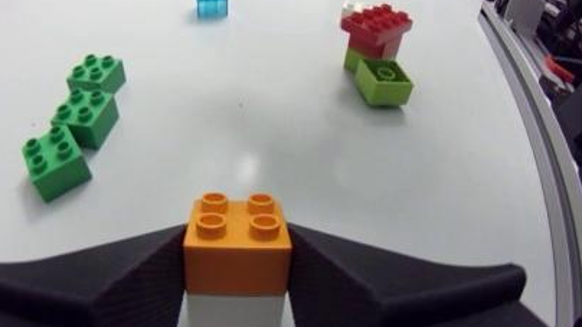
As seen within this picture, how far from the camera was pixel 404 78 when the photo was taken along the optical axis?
0.222 metres

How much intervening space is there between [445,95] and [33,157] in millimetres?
299

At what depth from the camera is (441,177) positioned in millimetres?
191

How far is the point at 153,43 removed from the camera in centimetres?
25.6

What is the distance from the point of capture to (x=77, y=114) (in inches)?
6.05

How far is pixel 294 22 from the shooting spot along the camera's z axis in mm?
313

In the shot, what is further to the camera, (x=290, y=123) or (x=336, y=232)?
(x=290, y=123)

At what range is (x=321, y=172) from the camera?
0.596 ft

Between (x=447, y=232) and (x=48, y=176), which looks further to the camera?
(x=447, y=232)

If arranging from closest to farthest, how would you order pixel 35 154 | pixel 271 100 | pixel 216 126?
1. pixel 35 154
2. pixel 216 126
3. pixel 271 100

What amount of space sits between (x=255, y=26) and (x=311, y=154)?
0.172m

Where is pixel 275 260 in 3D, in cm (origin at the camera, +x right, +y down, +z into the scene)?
(-0.4, 2.8, 9.1)

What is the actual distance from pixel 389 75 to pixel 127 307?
0.224m

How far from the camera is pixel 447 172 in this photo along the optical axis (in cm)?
19.5

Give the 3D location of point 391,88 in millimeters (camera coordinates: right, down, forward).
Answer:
(70, -50, 214)

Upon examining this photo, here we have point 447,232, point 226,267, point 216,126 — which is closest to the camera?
point 226,267

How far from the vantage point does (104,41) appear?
0.254m

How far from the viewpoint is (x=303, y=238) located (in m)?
0.084

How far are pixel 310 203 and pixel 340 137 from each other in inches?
2.18

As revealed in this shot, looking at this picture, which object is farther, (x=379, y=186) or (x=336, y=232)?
(x=379, y=186)

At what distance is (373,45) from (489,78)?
0.591 feet

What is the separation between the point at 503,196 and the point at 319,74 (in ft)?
0.542

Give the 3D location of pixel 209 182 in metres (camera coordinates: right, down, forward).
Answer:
(-0.042, 0.010, 0.166)
